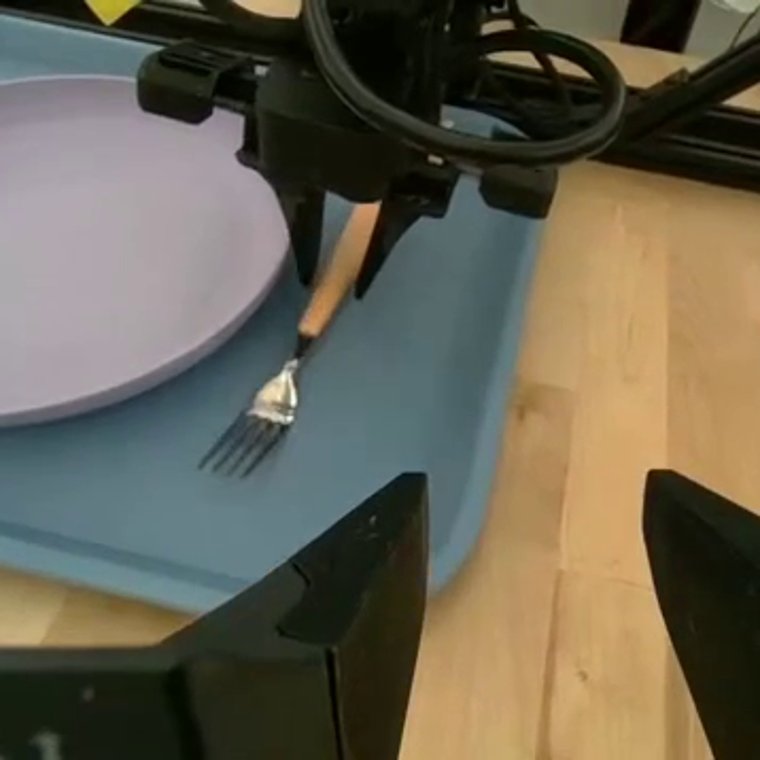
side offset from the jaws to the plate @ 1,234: 259 mm left.
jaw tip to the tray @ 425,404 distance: 220 mm.
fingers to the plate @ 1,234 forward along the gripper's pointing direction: 266 mm.
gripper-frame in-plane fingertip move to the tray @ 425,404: 33 mm left and 63 mm down.
